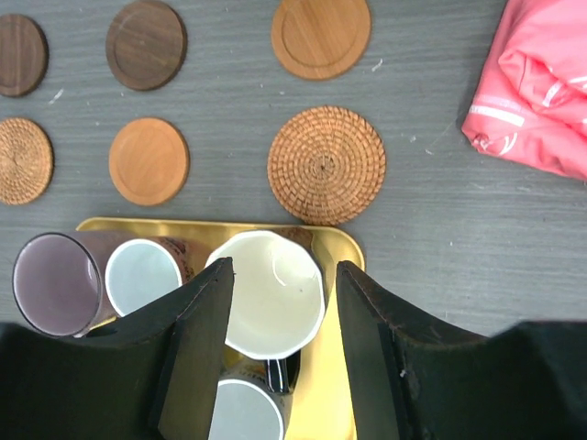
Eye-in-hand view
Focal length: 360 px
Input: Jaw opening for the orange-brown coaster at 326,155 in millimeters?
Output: 105 mm.
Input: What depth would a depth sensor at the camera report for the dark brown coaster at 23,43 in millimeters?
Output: 390 mm.
